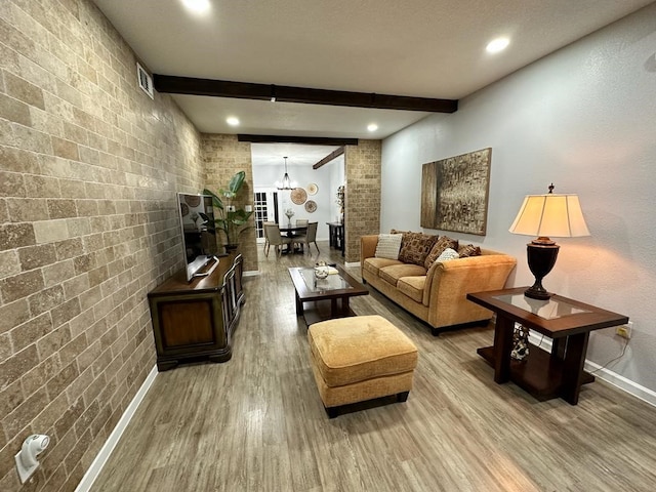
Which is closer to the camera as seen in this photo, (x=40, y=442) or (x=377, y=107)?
(x=40, y=442)

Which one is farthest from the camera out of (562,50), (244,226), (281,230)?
(281,230)

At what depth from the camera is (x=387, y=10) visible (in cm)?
176

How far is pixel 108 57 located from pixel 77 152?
838 mm

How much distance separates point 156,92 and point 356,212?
3829 mm

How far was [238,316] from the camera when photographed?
322cm

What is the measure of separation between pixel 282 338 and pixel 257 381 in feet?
2.22

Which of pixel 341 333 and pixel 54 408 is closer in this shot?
pixel 54 408

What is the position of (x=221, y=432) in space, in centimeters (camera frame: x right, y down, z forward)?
(-66, 115, 165)

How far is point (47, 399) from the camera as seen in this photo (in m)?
1.13

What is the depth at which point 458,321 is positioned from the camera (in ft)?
9.06

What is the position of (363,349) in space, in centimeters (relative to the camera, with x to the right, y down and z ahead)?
(23, 66, 170)

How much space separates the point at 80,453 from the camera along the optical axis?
51.5 inches

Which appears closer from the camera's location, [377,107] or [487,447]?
[487,447]

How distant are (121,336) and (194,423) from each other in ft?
2.41

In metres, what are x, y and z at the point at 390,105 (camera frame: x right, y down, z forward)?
(0.76, -1.74, 3.28)

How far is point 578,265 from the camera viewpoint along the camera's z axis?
7.24 ft

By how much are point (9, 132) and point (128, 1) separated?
1.22 m

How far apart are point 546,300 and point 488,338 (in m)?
0.78

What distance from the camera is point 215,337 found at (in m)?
2.35

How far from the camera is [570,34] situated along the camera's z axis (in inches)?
81.0

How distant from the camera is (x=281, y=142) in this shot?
511 centimetres

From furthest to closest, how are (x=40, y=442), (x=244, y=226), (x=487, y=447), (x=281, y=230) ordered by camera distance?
1. (x=281, y=230)
2. (x=244, y=226)
3. (x=487, y=447)
4. (x=40, y=442)
